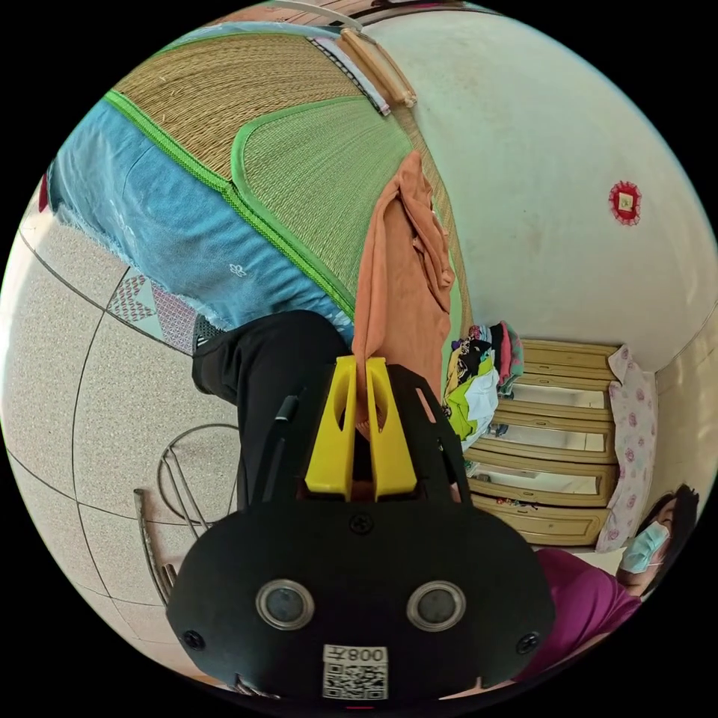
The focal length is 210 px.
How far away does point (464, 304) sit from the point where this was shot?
1.253 meters

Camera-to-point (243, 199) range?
0.157 meters

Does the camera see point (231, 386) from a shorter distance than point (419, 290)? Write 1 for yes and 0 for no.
1

